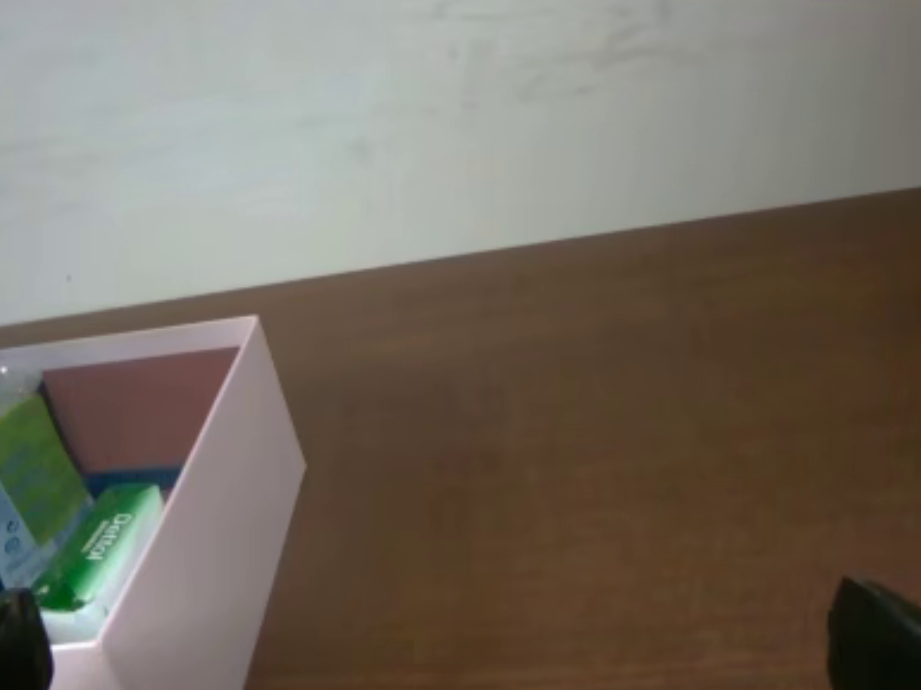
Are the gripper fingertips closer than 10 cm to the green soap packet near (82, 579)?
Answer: no
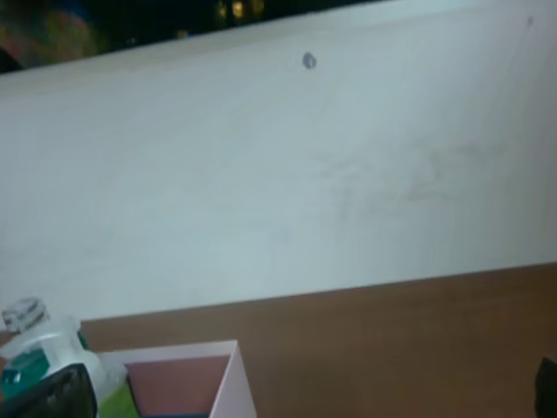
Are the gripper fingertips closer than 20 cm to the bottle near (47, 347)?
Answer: no
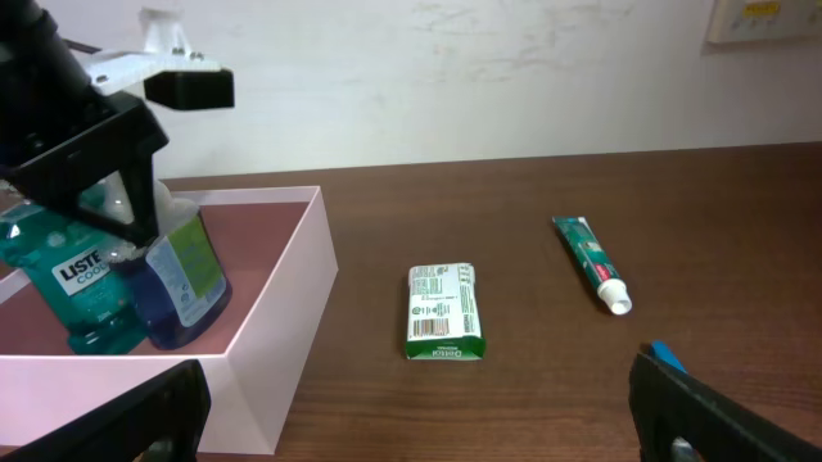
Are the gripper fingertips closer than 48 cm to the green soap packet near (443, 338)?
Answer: yes
